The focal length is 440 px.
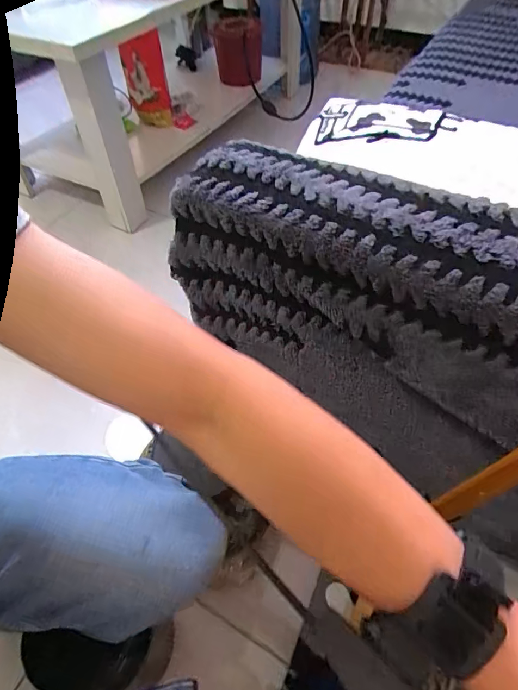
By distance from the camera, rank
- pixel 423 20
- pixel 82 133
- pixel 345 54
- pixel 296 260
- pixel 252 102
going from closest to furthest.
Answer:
pixel 296 260 < pixel 82 133 < pixel 252 102 < pixel 423 20 < pixel 345 54

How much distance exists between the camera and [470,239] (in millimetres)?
377

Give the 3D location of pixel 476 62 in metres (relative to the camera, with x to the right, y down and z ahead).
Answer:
(0.499, -0.647, 0.996)

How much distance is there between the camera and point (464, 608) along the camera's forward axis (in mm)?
197

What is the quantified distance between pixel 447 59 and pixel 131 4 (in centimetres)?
89.3

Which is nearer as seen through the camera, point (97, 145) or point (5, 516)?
point (5, 516)

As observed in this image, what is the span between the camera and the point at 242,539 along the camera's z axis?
1.789 ft

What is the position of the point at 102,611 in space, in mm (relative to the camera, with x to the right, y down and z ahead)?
(-133, 227, 371)

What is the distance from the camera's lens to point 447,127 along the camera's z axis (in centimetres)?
61.8

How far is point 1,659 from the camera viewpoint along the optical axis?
63.8 cm

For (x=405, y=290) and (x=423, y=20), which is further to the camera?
(x=423, y=20)

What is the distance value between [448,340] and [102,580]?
0.37m

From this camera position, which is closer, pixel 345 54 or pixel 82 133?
pixel 82 133

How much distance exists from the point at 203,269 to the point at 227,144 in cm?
14.5

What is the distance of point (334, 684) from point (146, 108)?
1.62 m

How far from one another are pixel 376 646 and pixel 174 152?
1.60 meters

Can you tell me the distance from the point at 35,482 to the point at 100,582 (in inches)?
4.59

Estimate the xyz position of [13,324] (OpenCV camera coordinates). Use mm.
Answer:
(-134, -11, 238)

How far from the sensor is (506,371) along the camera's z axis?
383 millimetres

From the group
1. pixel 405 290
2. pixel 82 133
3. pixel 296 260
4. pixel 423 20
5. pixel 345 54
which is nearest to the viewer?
pixel 405 290

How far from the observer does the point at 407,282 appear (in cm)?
37.3

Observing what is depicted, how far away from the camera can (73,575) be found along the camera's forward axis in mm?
372

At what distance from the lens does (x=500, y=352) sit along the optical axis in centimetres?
37.4
